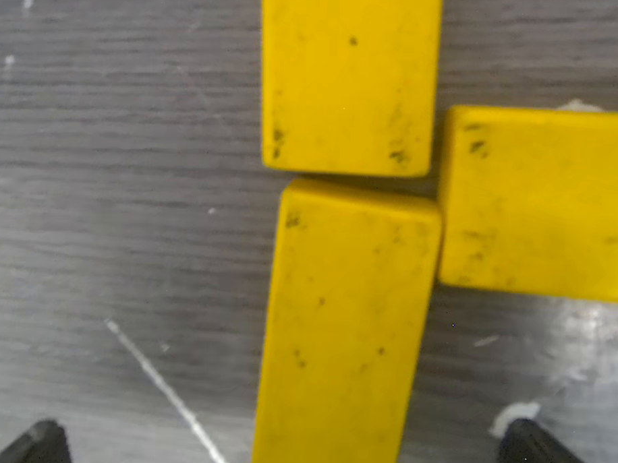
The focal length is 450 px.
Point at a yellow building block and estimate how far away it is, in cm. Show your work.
Position in the image: (355, 259)
Opposite edges: (260, 390), (406, 409)
Size in the image = sqrt((406 - 260)^2 + (409 - 390)^2) = 147 px
Actual size: about 2.8 cm
Distance = focal length * actual size / size in the image = 450 * 2.8 / 147 = 8.6 cm
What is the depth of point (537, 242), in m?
0.07
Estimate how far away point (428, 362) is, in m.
0.10
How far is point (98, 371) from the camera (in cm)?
11.5
